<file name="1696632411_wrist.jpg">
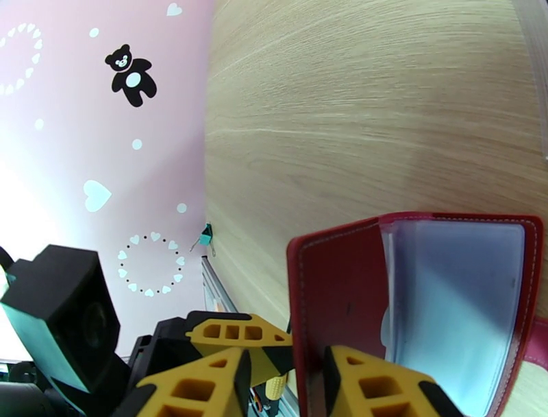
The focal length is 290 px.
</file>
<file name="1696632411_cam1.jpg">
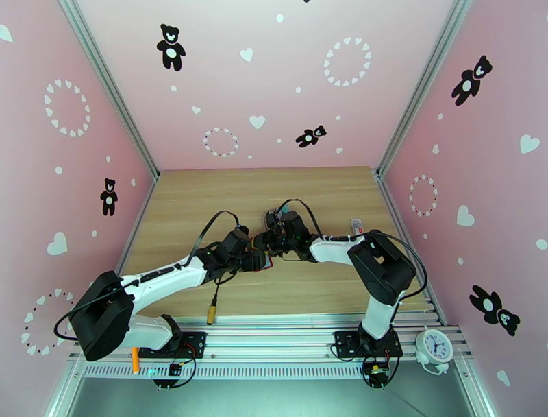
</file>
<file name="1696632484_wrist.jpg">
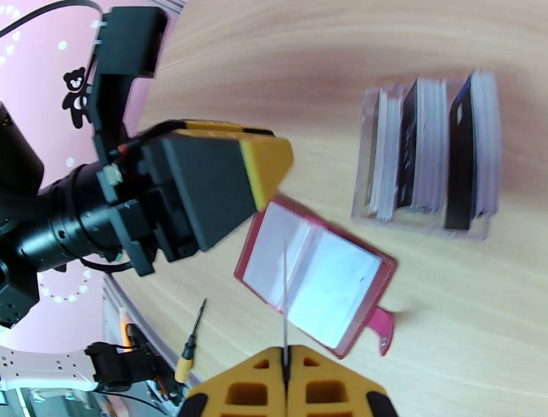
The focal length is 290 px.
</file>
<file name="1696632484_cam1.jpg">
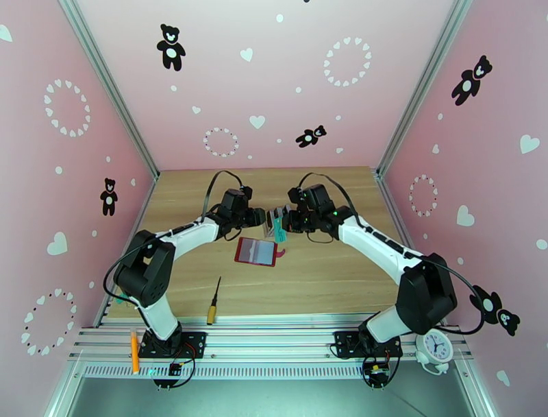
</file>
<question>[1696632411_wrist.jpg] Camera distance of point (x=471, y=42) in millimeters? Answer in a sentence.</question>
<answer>It's roughly 85 mm from the lens.</answer>
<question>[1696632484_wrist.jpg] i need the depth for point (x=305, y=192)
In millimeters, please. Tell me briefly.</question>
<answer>286 mm from the camera.</answer>
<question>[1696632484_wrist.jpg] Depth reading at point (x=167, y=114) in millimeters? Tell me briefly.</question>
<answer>Close to 476 mm.</answer>
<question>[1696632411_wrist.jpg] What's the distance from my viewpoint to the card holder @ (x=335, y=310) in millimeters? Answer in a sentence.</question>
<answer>That's 98 mm.</answer>
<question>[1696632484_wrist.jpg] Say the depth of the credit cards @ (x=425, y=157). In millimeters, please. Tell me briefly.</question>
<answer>Approximately 155 mm.</answer>
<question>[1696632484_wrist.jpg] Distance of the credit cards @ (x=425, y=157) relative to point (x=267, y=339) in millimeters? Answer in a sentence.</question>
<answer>My estimate is 247 mm.</answer>
